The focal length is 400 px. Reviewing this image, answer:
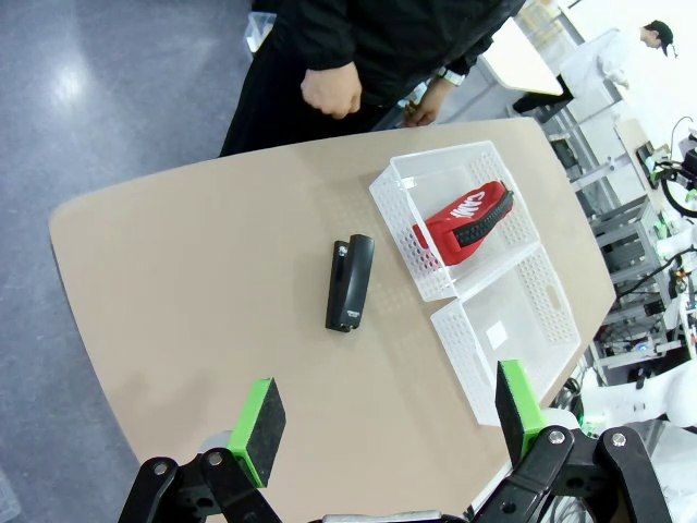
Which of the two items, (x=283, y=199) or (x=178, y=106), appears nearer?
(x=283, y=199)

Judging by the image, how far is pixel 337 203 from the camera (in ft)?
1.787

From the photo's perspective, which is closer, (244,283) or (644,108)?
(244,283)

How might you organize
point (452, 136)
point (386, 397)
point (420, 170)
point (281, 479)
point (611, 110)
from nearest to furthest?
point (281, 479)
point (386, 397)
point (420, 170)
point (452, 136)
point (611, 110)

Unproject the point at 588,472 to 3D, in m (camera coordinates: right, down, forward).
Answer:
(0.063, 0.054, 0.081)

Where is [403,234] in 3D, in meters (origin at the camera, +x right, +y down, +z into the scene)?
(0.077, -0.046, 0.558)

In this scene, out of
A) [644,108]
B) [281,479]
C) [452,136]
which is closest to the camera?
[281,479]

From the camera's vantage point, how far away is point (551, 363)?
0.640m

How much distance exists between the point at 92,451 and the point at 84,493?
0.471ft

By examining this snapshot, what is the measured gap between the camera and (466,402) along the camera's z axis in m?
0.563

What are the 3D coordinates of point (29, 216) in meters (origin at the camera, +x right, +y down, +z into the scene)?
(-1.079, -0.173, 1.015)

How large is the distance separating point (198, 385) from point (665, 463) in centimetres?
319.3

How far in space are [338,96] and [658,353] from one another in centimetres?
281.2

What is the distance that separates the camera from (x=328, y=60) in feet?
1.696

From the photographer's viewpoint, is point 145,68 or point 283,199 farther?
point 145,68

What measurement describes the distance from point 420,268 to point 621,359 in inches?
106.27

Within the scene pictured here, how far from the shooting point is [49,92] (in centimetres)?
113.5

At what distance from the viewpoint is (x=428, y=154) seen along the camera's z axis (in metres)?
0.576

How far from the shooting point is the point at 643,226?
202.6 centimetres

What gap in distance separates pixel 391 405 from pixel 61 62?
1.784 meters

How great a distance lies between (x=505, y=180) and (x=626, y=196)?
3871 mm

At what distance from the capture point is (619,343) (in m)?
2.487

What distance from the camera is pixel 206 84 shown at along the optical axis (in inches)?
59.98
